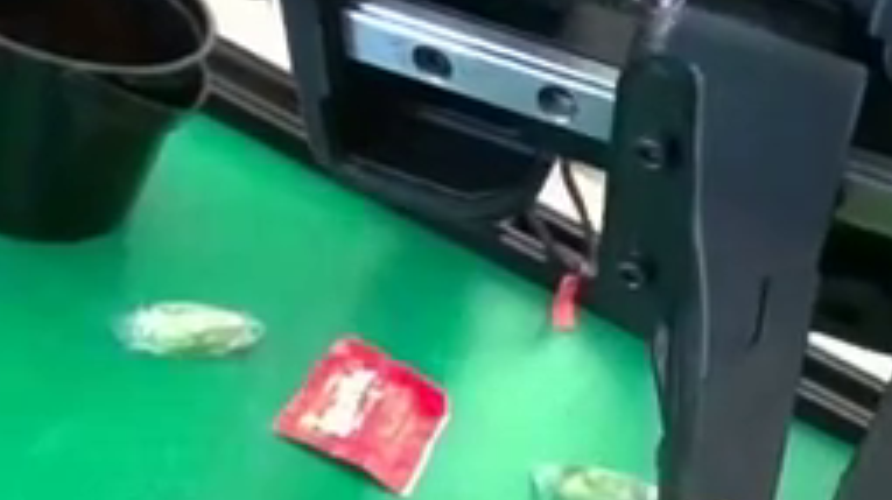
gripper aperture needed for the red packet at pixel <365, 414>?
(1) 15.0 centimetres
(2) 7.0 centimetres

2

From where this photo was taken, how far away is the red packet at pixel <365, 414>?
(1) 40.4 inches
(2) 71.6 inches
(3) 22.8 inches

3

